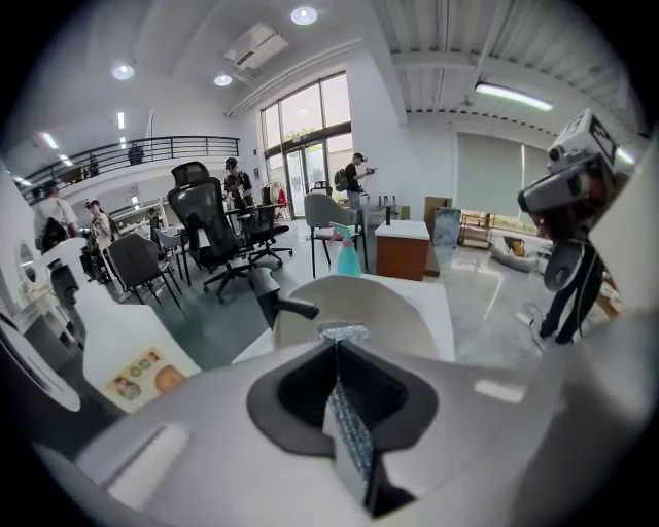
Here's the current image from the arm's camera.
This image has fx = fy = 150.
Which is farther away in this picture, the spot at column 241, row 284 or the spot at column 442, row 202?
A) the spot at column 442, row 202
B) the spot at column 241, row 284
A

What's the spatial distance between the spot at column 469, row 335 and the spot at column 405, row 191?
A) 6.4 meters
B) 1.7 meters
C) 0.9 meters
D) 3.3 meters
D

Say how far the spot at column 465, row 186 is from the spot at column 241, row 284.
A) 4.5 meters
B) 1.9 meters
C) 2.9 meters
A

